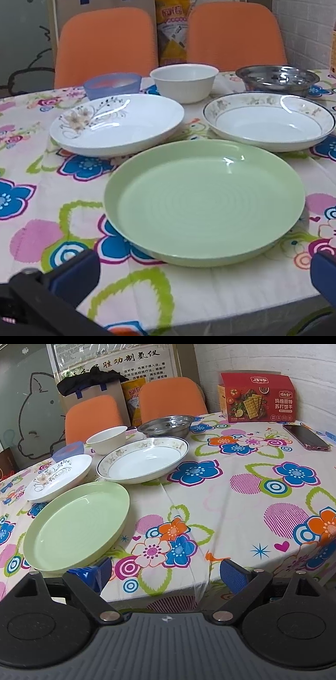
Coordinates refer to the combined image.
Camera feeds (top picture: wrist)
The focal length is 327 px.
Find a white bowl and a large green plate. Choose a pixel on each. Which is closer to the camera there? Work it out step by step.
White bowl: at (185, 82), depth ≈ 48.2 cm
Large green plate: at (204, 200), depth ≈ 30.2 cm
Depths: 30.2 < 48.2
Answer: large green plate
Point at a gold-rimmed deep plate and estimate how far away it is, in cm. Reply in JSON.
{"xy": [269, 119], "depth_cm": 45.9}
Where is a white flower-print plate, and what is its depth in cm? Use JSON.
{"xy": [117, 123], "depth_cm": 45.3}
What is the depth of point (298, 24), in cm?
124.4
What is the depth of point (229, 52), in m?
1.09
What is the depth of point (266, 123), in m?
0.45
